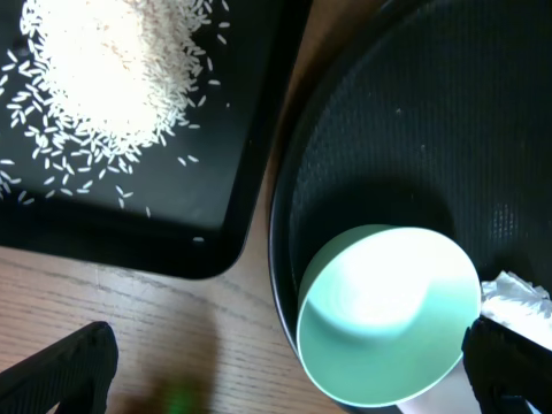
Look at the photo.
Would the spot at <311, 152> be more than 570 mm from the camera in this shot? Yes or no?
Answer:
no
Compared with the shallow black tray @ <231, 219>, is the mint bowl @ <388, 316> closer to the camera? Yes or no?
Answer:
no
Could you estimate how far the large round black tray @ <439, 115> is from the camera?
Answer:
246 mm
Between the mint bowl @ <388, 316> and the shallow black tray @ <231, 219>, what's the distance?
Answer:
138 mm
